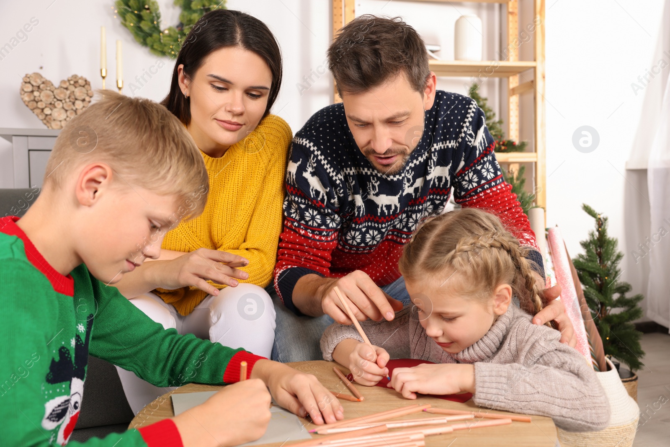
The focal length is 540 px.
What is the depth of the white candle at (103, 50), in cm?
228.7
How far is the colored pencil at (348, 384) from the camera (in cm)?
90.6
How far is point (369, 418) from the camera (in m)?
0.753
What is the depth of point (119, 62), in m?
2.326
